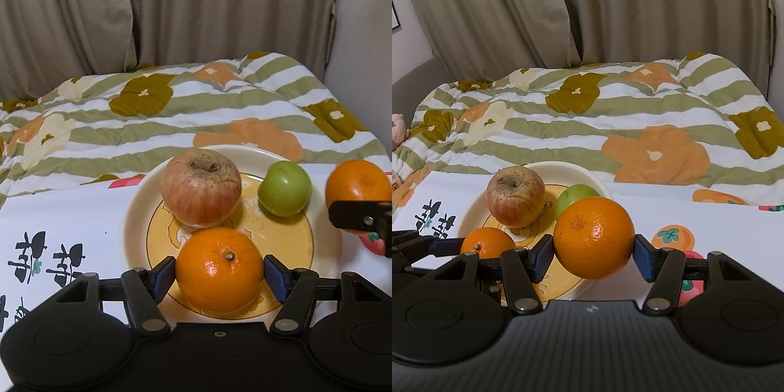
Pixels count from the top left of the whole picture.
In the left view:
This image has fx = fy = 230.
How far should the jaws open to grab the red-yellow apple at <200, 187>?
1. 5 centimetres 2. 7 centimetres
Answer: 2
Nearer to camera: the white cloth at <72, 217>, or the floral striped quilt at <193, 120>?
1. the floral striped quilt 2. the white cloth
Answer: 2
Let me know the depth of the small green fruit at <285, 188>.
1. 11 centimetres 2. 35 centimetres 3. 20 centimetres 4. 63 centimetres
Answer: 3
